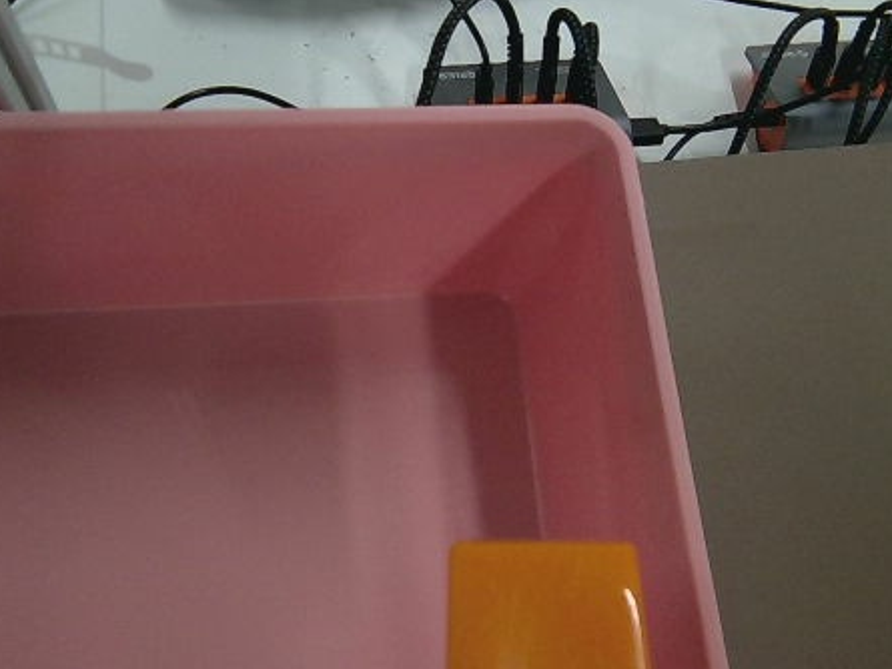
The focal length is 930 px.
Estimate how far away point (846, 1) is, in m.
0.55
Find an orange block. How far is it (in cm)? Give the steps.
Location: (550, 655)
Endpoints: (450, 653), (646, 653)
Apparent span = 646 - 450 = 196 px
True span ≈ 2.6 cm
Distance = focal length * true span / apparent span = 930 * 2.6 / 196 = 12.3 cm
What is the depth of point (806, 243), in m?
0.35
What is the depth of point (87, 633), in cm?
26.0
